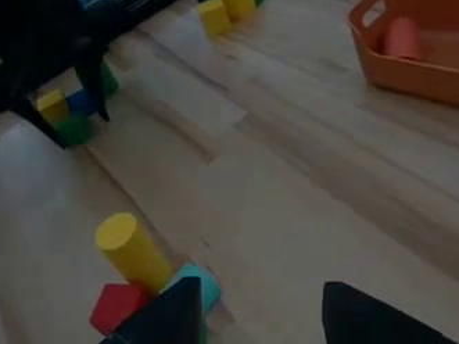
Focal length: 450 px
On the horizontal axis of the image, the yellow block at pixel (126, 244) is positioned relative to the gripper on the left.
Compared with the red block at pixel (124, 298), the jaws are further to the right in the image.
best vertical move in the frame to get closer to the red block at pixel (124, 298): down
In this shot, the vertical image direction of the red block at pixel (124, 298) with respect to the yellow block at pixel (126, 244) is down.
